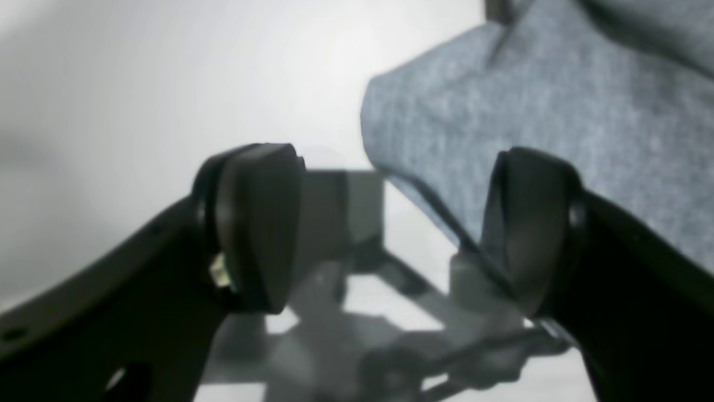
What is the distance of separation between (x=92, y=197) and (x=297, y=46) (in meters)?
0.09

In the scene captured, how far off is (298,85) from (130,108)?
5.8 cm

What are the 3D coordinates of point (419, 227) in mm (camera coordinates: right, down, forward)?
(25, 10, 156)

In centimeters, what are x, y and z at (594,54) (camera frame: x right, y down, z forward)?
(9.1, -5.6, 14.5)

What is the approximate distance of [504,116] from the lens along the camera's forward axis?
147mm

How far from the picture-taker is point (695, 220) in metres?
0.15

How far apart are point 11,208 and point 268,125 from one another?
0.313 ft

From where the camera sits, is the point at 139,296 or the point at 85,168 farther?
the point at 85,168

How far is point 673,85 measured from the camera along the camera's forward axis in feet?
0.48

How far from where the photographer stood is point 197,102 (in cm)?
14.8

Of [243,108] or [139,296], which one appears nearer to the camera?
[139,296]

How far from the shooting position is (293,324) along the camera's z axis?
6.35 inches

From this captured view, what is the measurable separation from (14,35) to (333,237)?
129 mm

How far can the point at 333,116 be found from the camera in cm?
15.0

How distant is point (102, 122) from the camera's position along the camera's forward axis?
149mm

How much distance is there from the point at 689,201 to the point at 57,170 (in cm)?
23.7

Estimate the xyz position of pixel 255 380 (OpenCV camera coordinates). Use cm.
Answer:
(-3.9, 7.0, 16.3)

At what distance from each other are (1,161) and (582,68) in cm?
21.3

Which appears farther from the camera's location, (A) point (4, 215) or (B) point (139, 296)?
(A) point (4, 215)

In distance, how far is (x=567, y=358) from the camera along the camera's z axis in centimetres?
16.2

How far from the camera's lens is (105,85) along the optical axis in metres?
0.15
